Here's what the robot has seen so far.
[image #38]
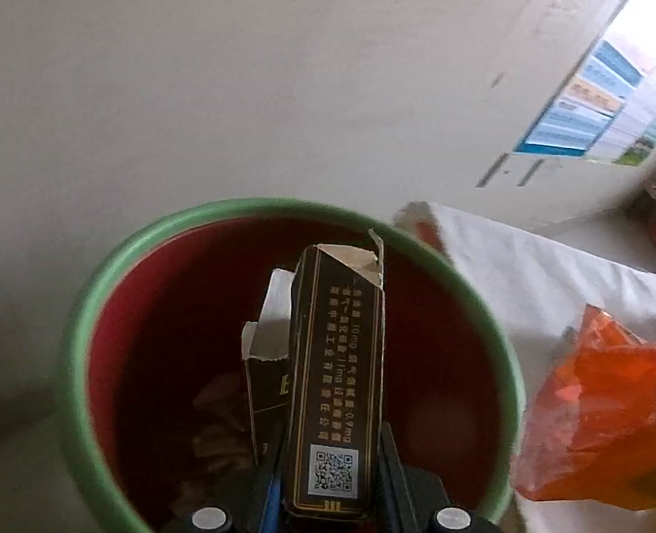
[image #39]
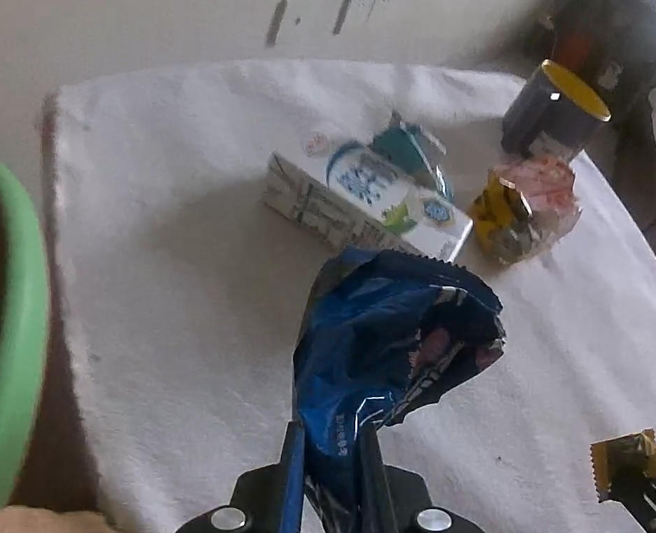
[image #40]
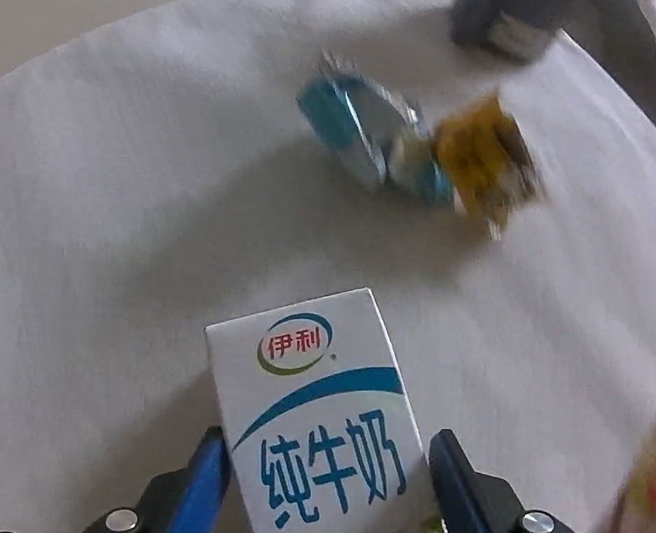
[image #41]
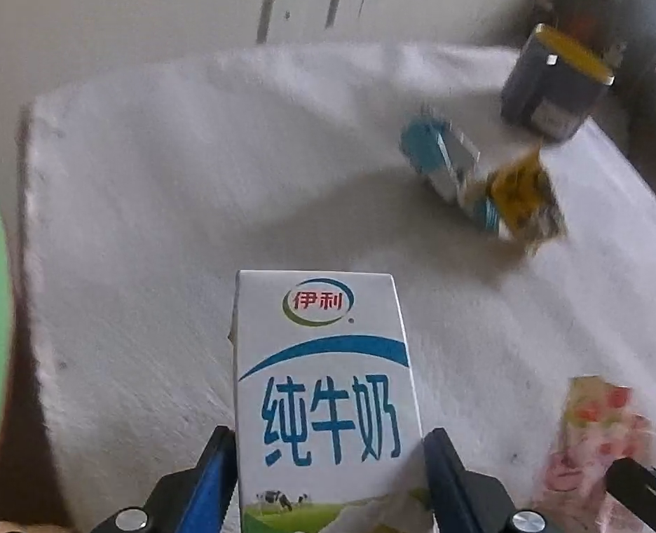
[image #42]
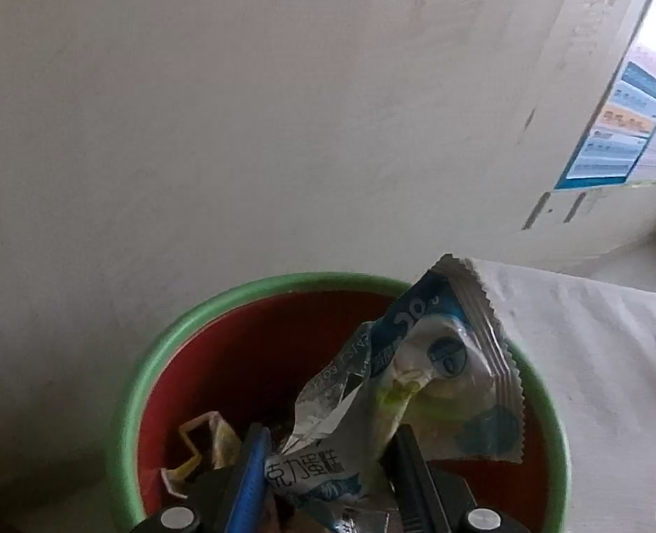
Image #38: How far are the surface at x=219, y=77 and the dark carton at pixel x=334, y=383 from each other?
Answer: Close to 299 mm.
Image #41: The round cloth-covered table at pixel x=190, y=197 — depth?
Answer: Maybe 221 mm.
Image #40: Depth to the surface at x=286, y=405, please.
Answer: It's roughly 107 mm from the lens.
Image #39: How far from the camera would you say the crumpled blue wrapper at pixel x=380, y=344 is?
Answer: 126 mm from the camera.
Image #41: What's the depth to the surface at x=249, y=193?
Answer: It's 230 mm away.
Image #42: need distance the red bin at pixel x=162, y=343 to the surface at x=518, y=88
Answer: 474 mm
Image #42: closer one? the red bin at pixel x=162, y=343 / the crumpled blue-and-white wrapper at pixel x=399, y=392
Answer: The crumpled blue-and-white wrapper is closest.
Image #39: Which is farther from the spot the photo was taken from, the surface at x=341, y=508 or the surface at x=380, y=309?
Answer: My answer is the surface at x=380, y=309.
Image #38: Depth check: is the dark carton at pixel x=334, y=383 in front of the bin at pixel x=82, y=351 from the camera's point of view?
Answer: yes
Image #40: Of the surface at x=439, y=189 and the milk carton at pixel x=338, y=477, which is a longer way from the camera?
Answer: Farther: the surface at x=439, y=189
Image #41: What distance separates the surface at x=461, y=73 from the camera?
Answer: I'd say 373 mm.
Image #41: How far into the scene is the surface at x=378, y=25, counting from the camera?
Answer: It's roughly 854 mm from the lens.
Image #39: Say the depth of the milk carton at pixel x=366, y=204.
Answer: The milk carton at pixel x=366, y=204 sits about 217 mm away.
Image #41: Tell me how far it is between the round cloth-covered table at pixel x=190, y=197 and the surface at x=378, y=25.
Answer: 830 mm
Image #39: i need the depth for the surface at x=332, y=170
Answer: Roughly 224 mm.
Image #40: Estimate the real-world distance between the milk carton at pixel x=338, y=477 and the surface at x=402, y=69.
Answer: It comes to 228 mm.
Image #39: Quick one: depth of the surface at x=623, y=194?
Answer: Looks like 1109 mm.
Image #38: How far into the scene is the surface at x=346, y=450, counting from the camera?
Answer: Depth: 91 mm.
